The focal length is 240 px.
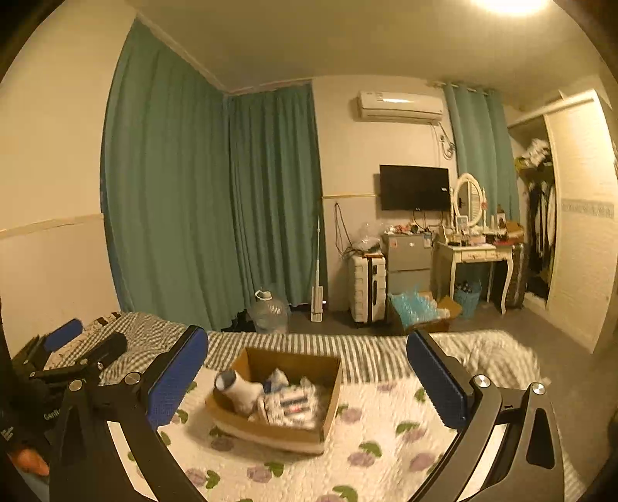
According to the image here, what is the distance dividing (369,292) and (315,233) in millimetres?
819

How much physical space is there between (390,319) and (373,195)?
3.777 feet

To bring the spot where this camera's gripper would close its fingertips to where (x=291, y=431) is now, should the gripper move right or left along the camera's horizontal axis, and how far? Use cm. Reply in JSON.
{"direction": "left", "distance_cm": 2.8}

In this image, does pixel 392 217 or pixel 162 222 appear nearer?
pixel 162 222

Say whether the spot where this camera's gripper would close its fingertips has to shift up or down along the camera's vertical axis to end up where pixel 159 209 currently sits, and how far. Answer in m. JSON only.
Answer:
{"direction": "up", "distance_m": 0.345}

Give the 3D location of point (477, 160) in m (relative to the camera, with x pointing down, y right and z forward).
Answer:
(-1.033, 1.772, 1.866)

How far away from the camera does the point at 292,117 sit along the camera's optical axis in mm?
2156

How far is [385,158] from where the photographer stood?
2088 mm

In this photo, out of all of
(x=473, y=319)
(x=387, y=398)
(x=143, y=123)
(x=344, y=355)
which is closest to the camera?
(x=387, y=398)

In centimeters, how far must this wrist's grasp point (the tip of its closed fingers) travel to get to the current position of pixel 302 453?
38.7

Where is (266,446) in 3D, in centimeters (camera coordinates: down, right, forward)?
(36.5, -8.1, 35.2)

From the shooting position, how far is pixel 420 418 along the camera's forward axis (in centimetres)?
37.2

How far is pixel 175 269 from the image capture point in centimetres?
143.7

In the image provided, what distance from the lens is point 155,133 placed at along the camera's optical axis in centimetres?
114.1

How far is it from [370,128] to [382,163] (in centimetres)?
39.5

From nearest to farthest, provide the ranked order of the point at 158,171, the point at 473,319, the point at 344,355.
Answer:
the point at 344,355, the point at 158,171, the point at 473,319

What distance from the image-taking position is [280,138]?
2203 mm

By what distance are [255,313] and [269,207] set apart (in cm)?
109.8

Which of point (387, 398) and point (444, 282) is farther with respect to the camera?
point (444, 282)

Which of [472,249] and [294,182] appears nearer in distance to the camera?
[472,249]

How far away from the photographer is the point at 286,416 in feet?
1.176

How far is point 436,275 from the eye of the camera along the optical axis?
6.643 ft

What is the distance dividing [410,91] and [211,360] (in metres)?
2.800

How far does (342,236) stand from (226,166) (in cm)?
138.8

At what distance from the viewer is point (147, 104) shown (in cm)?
98.7

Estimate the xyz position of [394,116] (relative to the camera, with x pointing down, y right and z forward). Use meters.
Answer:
(-1.414, 0.862, 1.955)

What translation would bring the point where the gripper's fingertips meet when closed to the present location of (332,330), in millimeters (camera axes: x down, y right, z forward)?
(606, 219, 1939)
